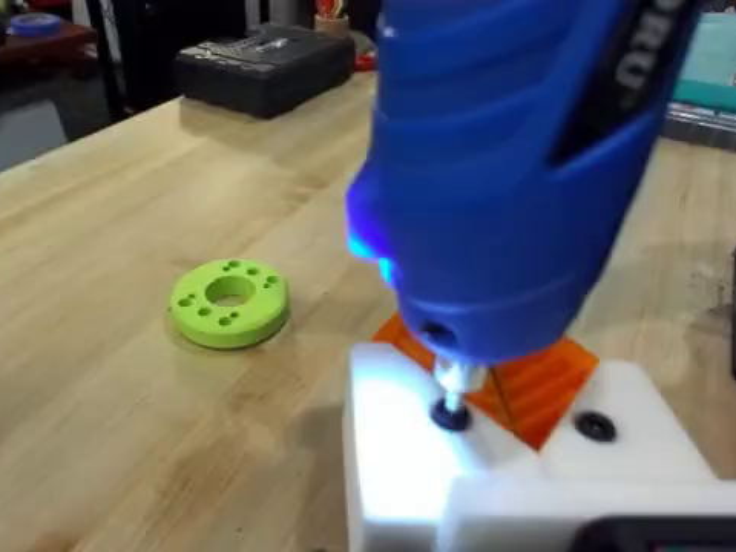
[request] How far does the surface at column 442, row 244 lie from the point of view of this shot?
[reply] 111mm.
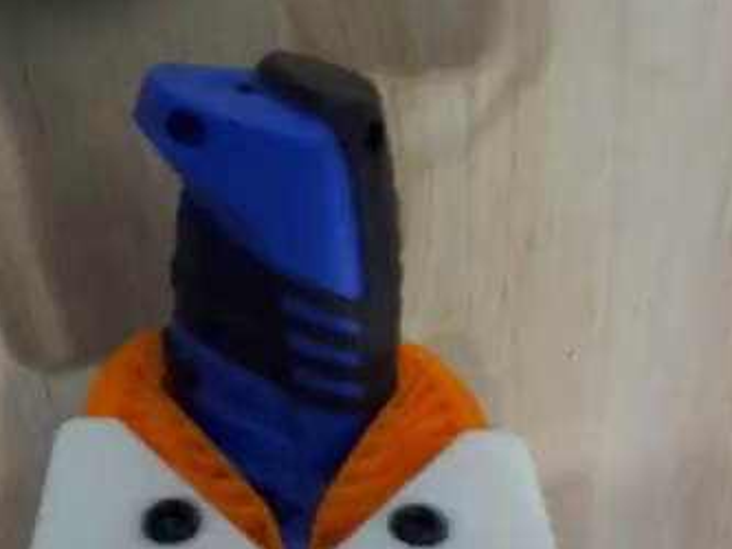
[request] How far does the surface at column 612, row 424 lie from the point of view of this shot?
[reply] 288mm.
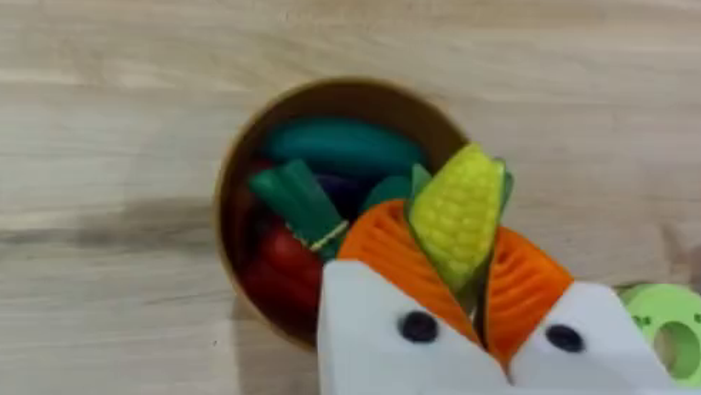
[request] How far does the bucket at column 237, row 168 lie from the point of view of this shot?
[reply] 253mm.
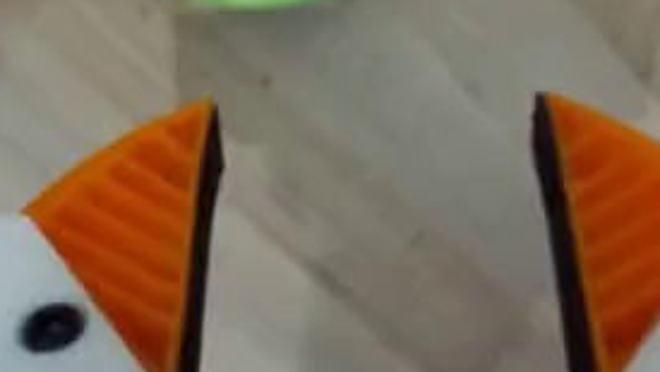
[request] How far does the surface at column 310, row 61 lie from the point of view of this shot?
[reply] 289mm.
